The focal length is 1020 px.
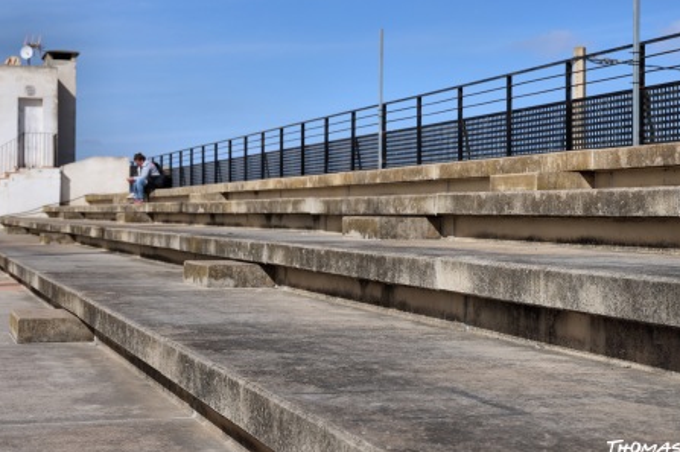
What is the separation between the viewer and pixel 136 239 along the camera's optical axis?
11829 mm

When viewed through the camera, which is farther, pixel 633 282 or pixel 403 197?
pixel 403 197

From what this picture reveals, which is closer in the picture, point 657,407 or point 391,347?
point 657,407

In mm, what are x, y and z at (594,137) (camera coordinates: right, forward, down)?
(2718, 10913, -944)

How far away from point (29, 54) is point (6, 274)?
90.1 feet

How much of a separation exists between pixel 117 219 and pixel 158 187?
28.4ft

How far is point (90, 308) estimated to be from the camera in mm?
6488

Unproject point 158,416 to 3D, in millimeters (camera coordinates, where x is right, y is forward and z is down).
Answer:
(-817, 4652, 858)

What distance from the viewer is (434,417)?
2.85 m

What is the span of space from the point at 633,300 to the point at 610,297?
0.42ft

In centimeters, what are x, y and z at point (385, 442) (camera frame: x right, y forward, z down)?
(11, 256, 54)

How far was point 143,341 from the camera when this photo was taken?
4.92 m

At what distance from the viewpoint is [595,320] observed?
154 inches

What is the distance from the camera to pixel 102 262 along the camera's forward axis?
37.8ft

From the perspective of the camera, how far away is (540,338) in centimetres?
424

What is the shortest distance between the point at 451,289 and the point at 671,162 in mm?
2926

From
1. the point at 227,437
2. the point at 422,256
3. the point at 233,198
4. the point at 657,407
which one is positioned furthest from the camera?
the point at 233,198

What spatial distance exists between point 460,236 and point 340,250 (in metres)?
2.04

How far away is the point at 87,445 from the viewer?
4.05m

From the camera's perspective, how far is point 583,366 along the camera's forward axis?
147 inches

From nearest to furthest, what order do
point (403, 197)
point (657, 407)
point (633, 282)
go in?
point (657, 407)
point (633, 282)
point (403, 197)

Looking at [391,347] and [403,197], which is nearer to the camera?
[391,347]

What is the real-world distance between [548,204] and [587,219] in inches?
11.9
